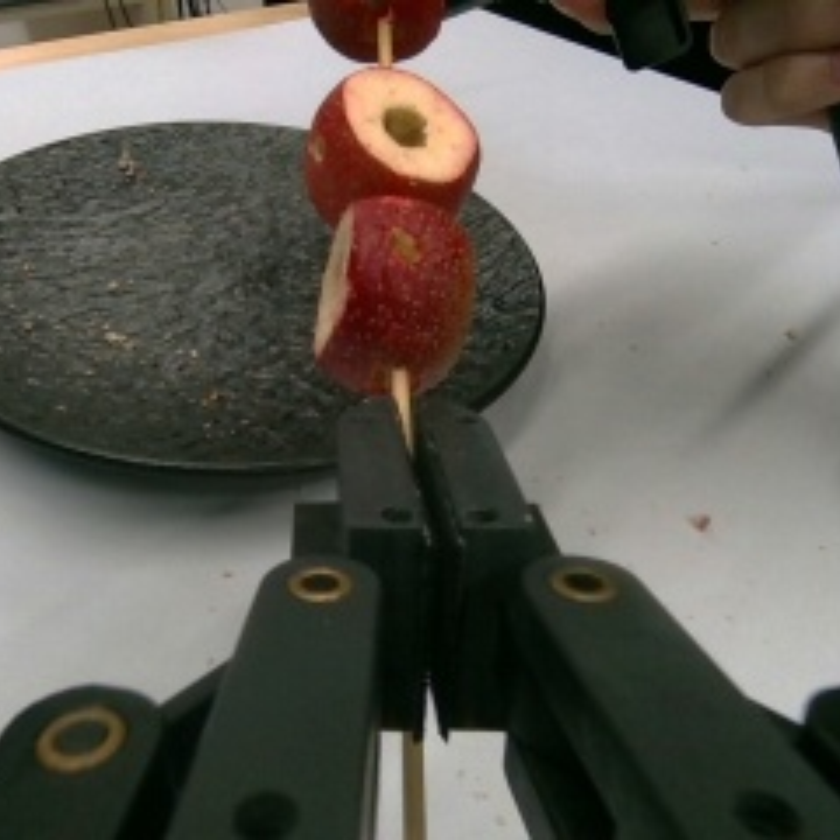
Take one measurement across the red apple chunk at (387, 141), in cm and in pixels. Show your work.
Actual size ≈ 3.0 cm
Opposite edges: (310, 148), (474, 134)
Size in pixels = √((474 − 310)² + (148 − 134)²) = 165 px
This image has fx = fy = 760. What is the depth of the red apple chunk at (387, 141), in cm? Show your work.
Distance from the camera = focal length × actual size ÷ size in pixels = 760 × 3.0 ÷ 165 = 13.8 cm
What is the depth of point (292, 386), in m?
0.22
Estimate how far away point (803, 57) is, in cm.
17.2
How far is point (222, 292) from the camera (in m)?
0.26
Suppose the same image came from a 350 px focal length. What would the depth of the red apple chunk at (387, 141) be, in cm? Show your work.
Distance from the camera = focal length × actual size ÷ size in pixels = 350 × 3.0 ÷ 165 = 6.4 cm
